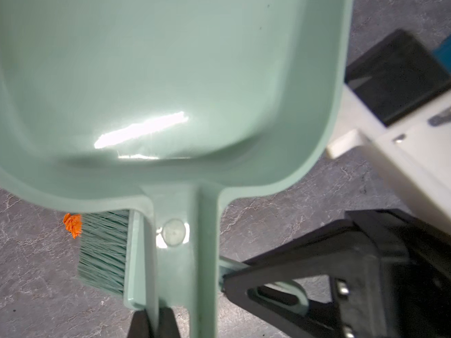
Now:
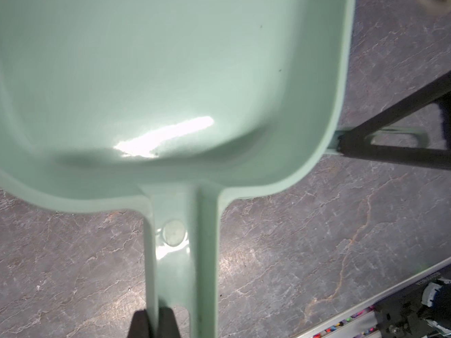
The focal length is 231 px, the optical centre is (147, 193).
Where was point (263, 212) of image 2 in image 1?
hidden
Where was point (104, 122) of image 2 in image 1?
moved
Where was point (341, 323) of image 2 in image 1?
out of view
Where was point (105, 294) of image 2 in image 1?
hidden
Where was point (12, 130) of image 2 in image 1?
moved
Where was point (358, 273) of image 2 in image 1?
hidden
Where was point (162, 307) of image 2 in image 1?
on the gripper
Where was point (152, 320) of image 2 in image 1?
on the gripper
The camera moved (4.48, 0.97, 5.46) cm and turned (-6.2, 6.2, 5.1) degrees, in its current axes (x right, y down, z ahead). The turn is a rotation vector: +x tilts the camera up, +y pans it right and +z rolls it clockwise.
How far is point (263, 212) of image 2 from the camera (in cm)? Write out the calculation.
Same point in image 1: hidden, so can't triangulate
Estimated depth ≈ 32.0 cm
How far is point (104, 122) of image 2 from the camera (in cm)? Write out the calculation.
Same point in image 1: it moved, so can't triangulate
Estimated depth ≈ 9.5 cm
